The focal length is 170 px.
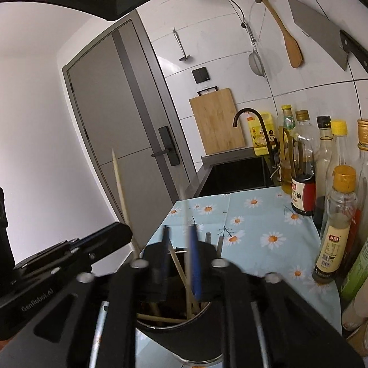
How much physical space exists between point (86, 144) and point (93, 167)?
0.231m

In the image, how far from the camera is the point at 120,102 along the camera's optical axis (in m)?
1.135

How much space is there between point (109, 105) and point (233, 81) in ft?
3.017

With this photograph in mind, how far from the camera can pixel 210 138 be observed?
102.6cm

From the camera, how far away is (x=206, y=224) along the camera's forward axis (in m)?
0.500

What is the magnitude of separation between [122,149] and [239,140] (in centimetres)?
88.9

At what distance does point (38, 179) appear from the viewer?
99.6 centimetres

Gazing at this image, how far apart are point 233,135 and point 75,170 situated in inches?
51.89

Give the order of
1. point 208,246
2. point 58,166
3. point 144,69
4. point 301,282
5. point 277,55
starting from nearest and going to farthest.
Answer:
point 208,246 < point 301,282 < point 277,55 < point 144,69 < point 58,166

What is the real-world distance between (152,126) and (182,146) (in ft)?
0.847

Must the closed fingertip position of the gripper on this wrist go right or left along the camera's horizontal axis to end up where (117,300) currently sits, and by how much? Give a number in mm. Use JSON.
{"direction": "left", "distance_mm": 22}

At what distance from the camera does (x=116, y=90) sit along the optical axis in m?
1.103

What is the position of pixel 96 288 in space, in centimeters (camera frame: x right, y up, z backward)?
(-3.9, -4.6, -6.0)

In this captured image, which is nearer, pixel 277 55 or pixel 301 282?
pixel 301 282

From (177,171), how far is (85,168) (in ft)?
2.922

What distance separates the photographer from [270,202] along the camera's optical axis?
0.486 m

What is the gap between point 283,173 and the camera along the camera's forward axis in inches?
19.17

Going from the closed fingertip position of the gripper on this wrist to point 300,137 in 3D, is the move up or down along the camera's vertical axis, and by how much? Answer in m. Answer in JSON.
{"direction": "up", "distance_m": 0.148}

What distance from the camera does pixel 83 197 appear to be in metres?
1.374

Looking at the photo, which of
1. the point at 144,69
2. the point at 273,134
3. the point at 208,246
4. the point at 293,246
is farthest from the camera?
the point at 144,69

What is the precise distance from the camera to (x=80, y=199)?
1337mm

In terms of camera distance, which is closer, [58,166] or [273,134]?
[273,134]

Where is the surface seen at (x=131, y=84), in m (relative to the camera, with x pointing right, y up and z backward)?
(-0.365, 0.711, -1.051)

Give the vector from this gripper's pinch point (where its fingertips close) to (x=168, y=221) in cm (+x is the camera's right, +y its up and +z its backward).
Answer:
(-5.0, -8.8, -45.2)

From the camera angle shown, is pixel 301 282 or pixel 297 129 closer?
pixel 301 282

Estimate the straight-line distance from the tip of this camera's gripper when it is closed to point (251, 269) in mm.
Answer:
254

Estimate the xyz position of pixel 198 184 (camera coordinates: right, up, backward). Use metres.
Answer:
(0.068, -0.003, -0.817)
